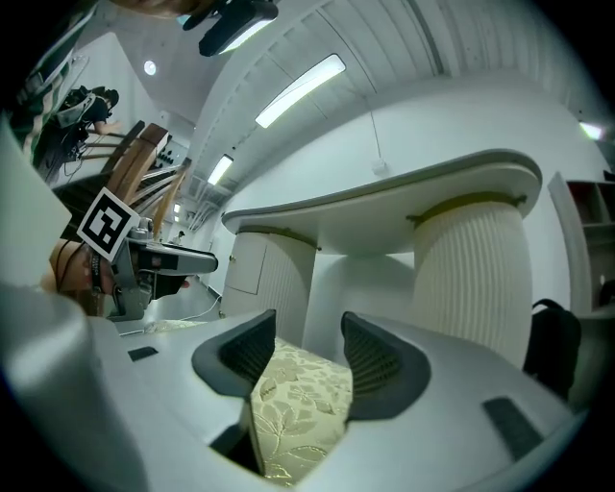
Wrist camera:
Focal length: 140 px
What depth would a depth sensor at the camera report for pixel <283, 333>? A rough figure will do.
Answer:
It's about 470 mm away.
Which has more distance from the camera: pixel <422, 266> or pixel <223, 170>?
Answer:
Pixel <223, 170> is further.
For this image, determine the depth of pixel <229, 240>. A rough figure will do.
Answer:
I'd estimate 2229 mm.
